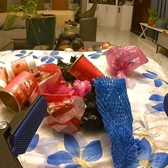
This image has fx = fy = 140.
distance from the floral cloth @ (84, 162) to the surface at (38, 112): 165 mm
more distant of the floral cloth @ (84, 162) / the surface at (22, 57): the surface at (22, 57)
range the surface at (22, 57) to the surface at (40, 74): 247 mm
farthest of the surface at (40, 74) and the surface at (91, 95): the surface at (40, 74)
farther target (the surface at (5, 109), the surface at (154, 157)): the surface at (5, 109)
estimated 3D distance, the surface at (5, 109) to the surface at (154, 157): 331 mm
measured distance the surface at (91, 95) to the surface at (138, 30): 4119 mm
